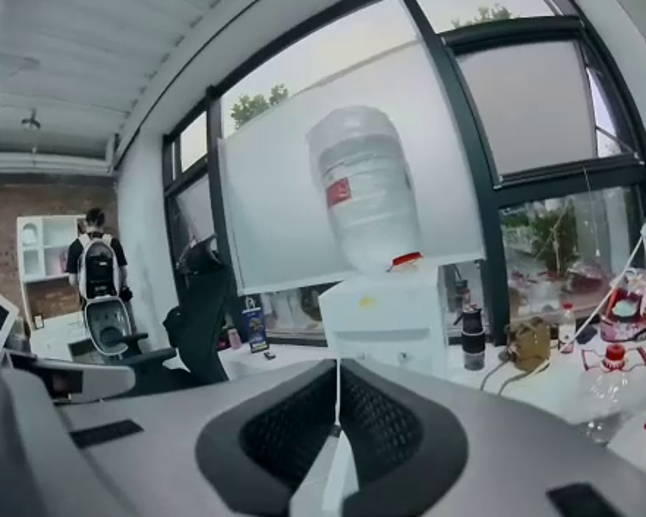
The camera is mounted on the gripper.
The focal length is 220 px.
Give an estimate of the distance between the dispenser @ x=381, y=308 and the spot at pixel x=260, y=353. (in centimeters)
114.3 centimeters
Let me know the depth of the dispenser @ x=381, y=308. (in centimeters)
48.1 centimeters
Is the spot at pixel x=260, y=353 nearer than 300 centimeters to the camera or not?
yep
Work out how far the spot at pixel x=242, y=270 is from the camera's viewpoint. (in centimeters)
164.8 centimeters
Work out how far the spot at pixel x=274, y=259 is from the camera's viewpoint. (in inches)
57.9 inches
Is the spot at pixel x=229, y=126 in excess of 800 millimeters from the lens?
yep
